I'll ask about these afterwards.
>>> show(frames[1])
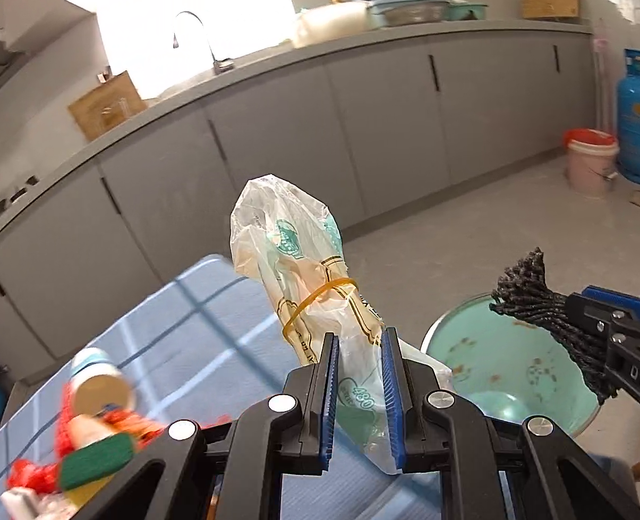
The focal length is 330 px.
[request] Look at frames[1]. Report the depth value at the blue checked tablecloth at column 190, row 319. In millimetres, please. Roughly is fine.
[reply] 367 mm.
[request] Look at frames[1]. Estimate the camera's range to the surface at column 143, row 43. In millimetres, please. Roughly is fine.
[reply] 1147 mm.
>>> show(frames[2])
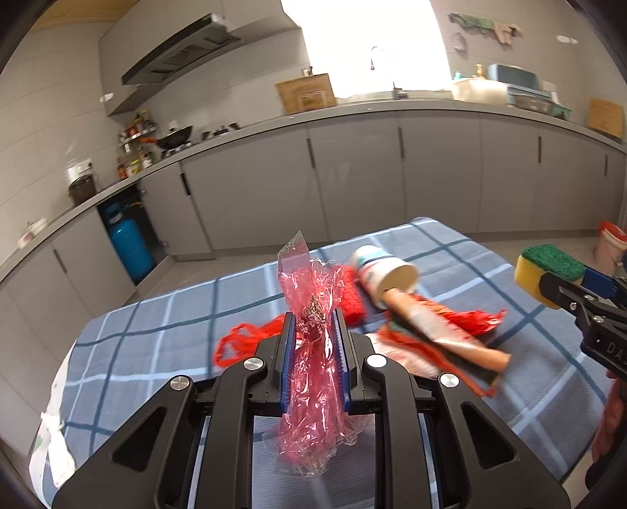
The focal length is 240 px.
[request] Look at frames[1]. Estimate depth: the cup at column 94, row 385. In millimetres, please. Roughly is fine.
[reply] 242 mm.
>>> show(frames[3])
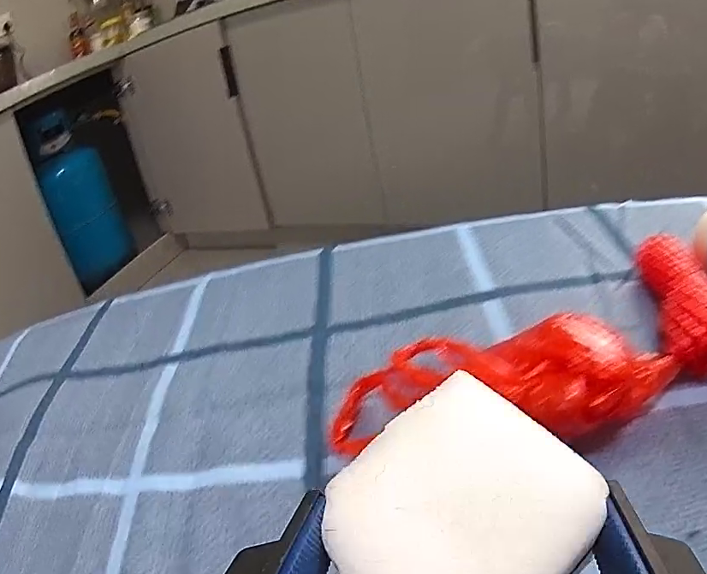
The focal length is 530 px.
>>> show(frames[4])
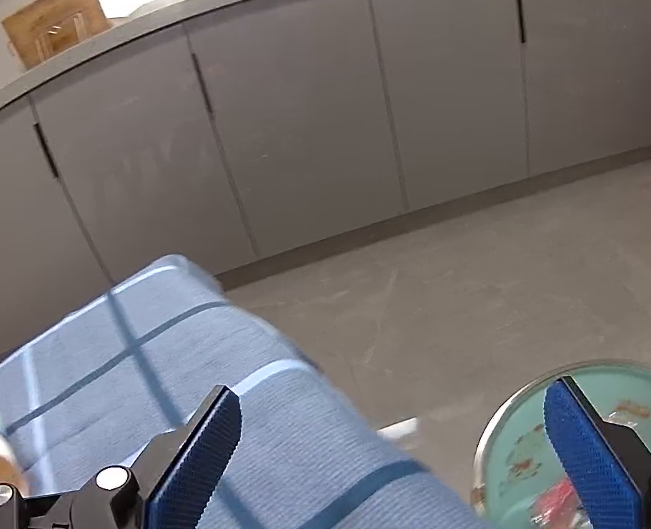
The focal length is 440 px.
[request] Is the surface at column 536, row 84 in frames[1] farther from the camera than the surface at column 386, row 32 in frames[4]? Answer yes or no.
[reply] Yes.
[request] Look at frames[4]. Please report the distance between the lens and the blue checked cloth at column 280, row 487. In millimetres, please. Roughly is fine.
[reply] 197 mm.
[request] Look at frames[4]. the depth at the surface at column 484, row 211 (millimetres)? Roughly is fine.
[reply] 1262 mm.
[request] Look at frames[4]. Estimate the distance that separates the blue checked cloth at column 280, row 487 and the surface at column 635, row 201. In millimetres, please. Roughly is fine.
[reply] 1376 mm.
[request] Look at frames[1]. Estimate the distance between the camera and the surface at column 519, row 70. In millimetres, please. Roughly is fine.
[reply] 1096 mm.
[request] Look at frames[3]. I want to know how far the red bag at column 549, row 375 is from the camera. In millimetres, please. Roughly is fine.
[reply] 196 mm.
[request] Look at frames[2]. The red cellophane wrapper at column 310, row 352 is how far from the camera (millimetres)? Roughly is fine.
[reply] 106 mm.
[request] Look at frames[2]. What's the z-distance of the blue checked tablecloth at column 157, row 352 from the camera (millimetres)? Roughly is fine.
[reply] 308 mm.
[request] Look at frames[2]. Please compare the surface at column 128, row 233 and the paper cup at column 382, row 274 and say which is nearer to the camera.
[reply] The paper cup at column 382, row 274.
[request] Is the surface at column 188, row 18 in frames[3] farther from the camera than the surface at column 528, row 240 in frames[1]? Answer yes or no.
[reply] Yes.
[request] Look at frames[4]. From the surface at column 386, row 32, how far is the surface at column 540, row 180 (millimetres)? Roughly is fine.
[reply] 677 mm.
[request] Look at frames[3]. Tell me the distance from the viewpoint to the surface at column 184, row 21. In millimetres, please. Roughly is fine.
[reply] 1330 mm.
